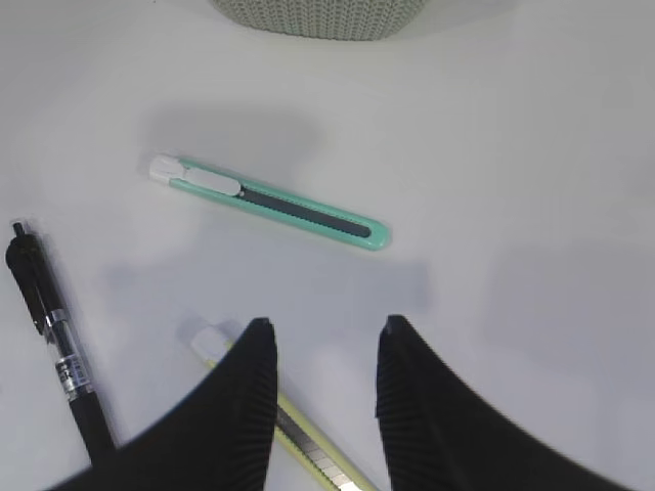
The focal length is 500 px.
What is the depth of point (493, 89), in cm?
29.1
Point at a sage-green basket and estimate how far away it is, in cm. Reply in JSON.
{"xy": [329, 19], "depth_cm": 27.1}
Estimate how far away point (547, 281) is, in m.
0.260
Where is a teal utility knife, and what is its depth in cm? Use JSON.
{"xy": [185, 174], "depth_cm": 26.0}
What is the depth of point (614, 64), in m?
0.297
